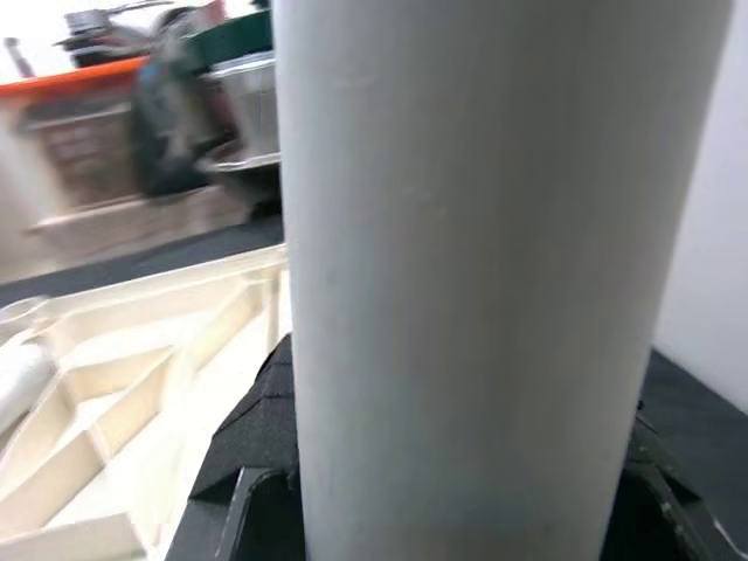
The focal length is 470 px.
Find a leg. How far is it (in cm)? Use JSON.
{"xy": [491, 268], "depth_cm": 4.4}
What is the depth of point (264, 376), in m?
0.080
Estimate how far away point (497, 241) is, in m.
0.044
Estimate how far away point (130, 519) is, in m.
0.247
